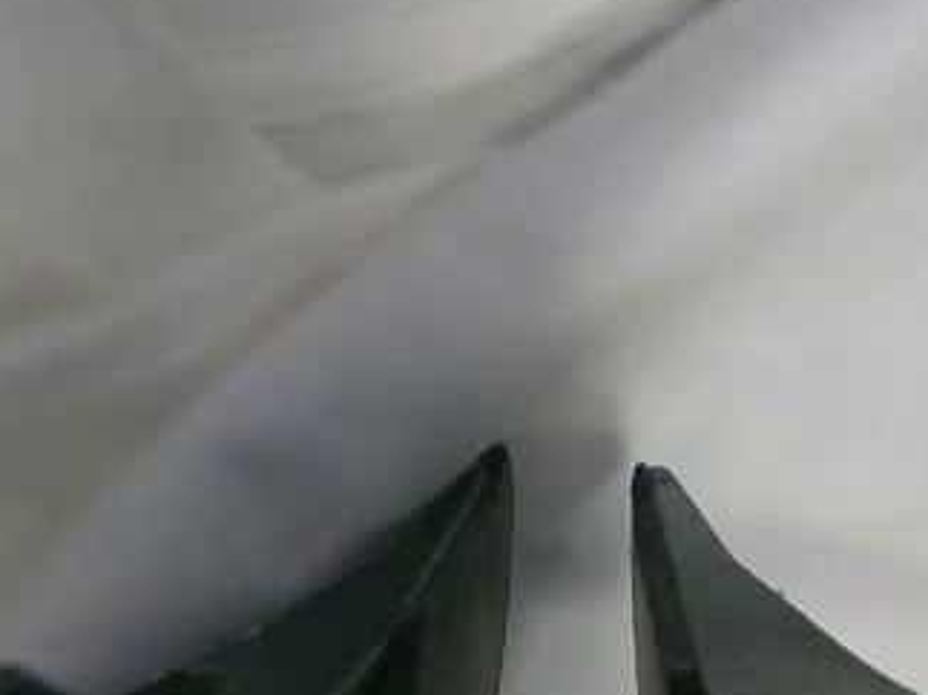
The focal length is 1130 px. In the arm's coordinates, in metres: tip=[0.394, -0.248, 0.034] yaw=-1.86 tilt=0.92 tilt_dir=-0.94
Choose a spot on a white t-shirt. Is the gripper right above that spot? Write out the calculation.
White t-shirt: pixel (288, 182)
Spot straight below the gripper: (525, 469)
Error right in the image ≈ -0.030 m
Error up in the image ≈ 0.040 m
Image right, in the arm's axes = (cos(yaw), sin(yaw)) = (cos(-1.86), sin(-1.86)) = (-0.285, -0.958)
Image up, in the arm's axes = (-sin(yaw), cos(yaw)) = (0.958, -0.285)
Move = error right × image right + error up × image up = -0.030 × (-0.285, -0.958) + 0.040 × (0.958, -0.285) = (0.047, 0.017) m
Goal = tip + move = (0.394, -0.248) + (0.047, 0.017) = (0.441, -0.231) m
Distance to move = √(0.047² + 0.017²) = 0.050 m
Lined up (within 0.02 m)? 0.050 ≥ 0.02, so no
